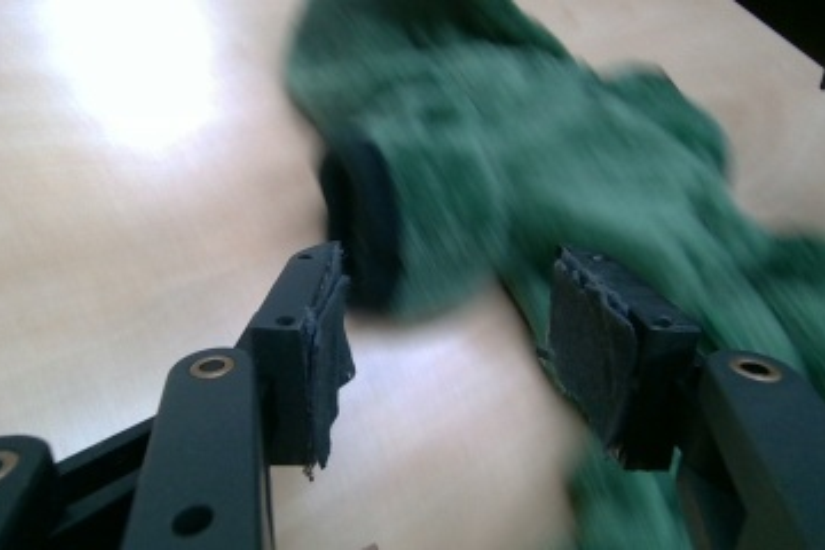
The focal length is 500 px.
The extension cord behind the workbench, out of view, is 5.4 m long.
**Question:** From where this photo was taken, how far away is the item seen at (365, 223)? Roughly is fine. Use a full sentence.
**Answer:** The camera sees the item seen at (365, 223) at a depth of 134 mm.

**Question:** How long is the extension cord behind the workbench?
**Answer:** 5.4 m

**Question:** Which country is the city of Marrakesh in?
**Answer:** Marrakesh is in Morocco.

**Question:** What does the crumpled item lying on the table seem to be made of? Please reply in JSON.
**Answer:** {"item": "crumpled item on the table", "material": "fabric"}

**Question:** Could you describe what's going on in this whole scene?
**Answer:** Two dark gripper fingers with worn pads reach in over a pale, wood-like surface. Beyond and beneath them lies a rumpled green piece of fabric with a dark opening or edge, blurred as if by motion. A bright patch of light reflects off the surface at the upper left.

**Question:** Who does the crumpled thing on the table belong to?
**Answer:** Can't tell from the photo.

